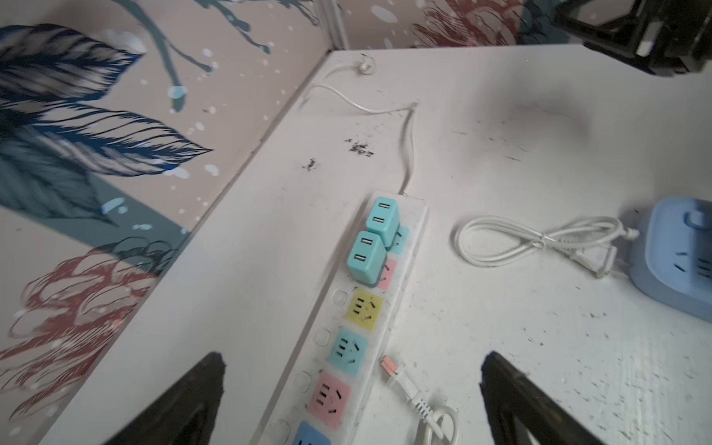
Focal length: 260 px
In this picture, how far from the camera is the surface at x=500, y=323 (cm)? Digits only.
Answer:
26.9
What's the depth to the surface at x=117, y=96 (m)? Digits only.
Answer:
0.361
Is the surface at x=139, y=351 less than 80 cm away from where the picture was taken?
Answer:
Yes.
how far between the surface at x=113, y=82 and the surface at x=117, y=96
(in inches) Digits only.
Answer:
0.7
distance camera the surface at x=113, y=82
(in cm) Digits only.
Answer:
35.4
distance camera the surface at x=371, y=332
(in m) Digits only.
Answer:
0.269
